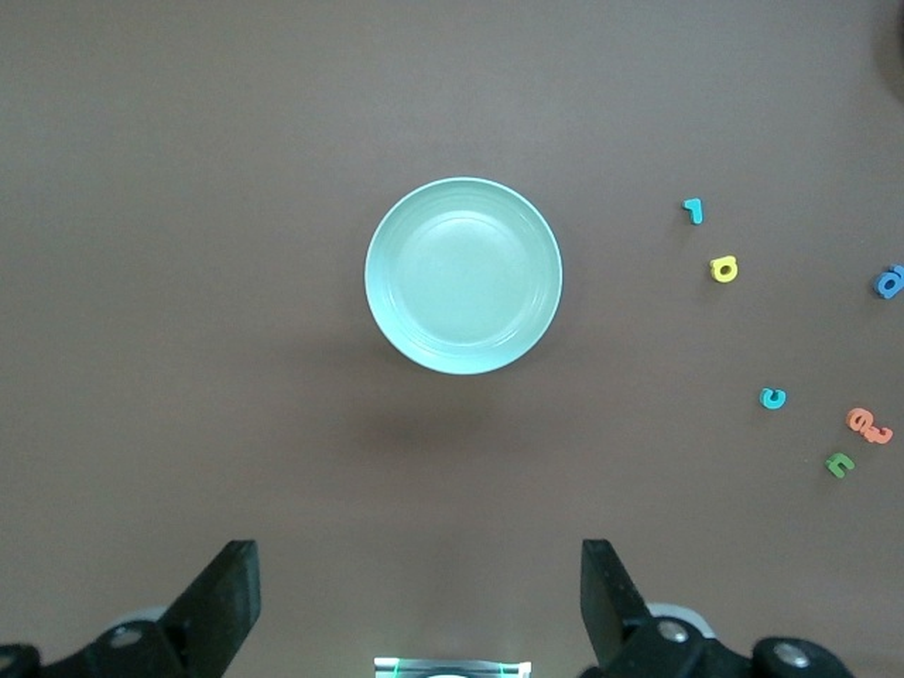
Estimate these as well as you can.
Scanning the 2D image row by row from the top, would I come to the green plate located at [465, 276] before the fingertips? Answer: yes
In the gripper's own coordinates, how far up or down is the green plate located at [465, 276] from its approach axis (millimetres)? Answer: up: 98
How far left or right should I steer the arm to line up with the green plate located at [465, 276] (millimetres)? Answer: right: 19
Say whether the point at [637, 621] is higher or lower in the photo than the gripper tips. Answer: lower
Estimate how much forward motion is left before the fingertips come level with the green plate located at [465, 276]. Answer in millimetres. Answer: 414
